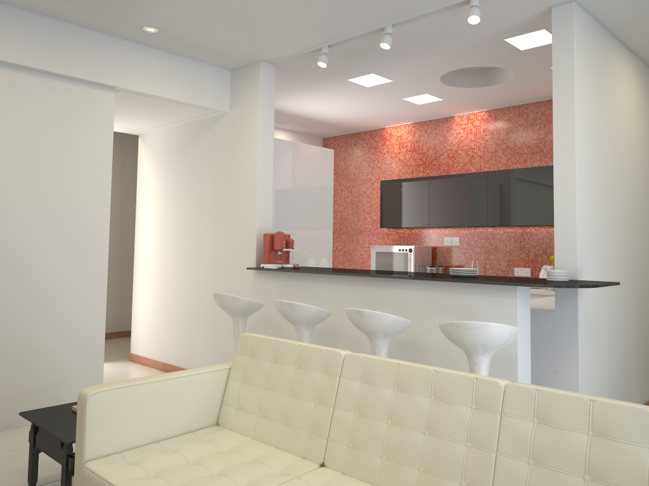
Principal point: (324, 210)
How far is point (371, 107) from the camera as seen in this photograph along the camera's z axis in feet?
23.5

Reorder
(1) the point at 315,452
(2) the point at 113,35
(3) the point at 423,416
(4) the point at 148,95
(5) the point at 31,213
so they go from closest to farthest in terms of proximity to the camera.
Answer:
1. (3) the point at 423,416
2. (1) the point at 315,452
3. (5) the point at 31,213
4. (2) the point at 113,35
5. (4) the point at 148,95

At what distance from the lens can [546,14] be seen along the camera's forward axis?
13.9ft

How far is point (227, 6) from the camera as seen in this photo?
4194 millimetres

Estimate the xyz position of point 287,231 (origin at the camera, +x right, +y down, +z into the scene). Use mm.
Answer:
(-383, 221, 5803)

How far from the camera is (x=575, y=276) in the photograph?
3869 millimetres

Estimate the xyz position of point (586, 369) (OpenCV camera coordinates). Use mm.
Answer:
(1828, 1117, 3913)

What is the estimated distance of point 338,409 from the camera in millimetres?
2508

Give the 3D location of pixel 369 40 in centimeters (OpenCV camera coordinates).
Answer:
(38, -146, 482)

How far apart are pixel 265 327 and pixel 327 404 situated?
2.61 metres

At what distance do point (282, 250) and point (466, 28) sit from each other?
245 cm

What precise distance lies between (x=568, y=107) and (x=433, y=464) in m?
2.83

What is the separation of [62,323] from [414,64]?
389cm

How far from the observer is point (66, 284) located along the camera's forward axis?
4.55 m

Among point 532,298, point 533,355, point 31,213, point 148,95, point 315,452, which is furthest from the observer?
point 532,298

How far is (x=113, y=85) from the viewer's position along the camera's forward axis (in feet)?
15.8

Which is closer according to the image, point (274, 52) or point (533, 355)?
point (533, 355)

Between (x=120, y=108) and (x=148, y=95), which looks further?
(x=120, y=108)

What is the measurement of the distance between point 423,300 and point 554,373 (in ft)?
3.42

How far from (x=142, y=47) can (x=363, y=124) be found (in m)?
3.80

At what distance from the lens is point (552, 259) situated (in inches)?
235

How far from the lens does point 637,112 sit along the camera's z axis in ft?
16.6

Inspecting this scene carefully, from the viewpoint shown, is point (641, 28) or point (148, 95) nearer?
point (641, 28)
